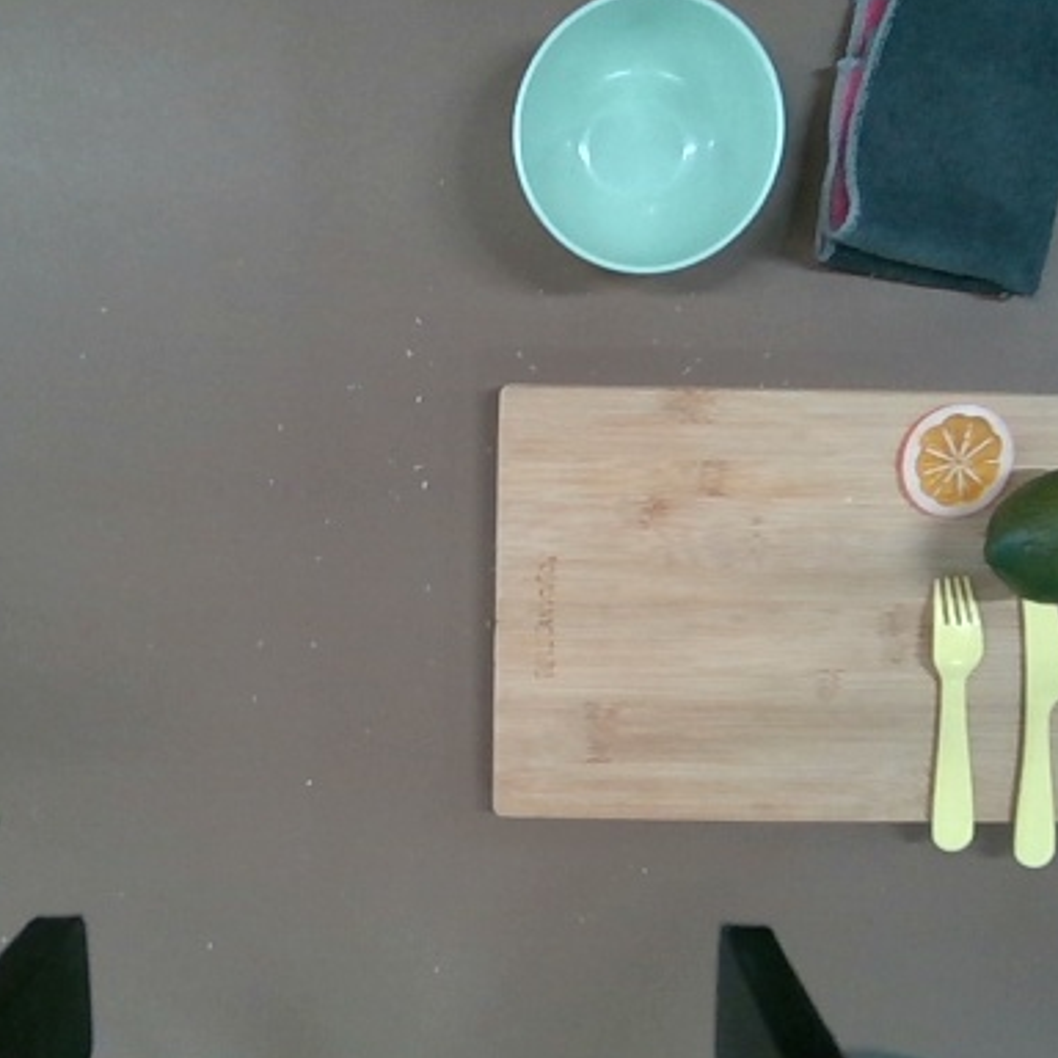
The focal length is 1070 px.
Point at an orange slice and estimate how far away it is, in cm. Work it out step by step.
Pixel: (957, 458)
Endpoints: (902, 461), (1012, 461)
Span in the image = 1012 − 902 = 110 px
True span ≈ 5.6 cm
Depth = focal length × true span ÷ span in the image = 1070 × 5.6 ÷ 110 = 54.5 cm
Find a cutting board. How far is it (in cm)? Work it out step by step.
Pixel: (717, 563)
Endpoints: (815, 819), (821, 392)
Span in the image = √((821 − 815)² + (819 − 392)²) = 427 px
True span ≈ 23.5 cm
Depth = focal length × true span ÷ span in the image = 1070 × 23.5 ÷ 427 = 58.9 cm
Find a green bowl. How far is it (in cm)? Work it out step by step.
Pixel: (651, 95)
Endpoints: (513, 129), (783, 129)
Span in the image = 783 − 513 = 270 px
True span ≈ 12.0 cm
Depth = focal length × true span ÷ span in the image = 1070 × 12.0 ÷ 270 = 47.6 cm
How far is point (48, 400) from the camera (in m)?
0.556
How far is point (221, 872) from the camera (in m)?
0.622
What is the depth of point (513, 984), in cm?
63.7
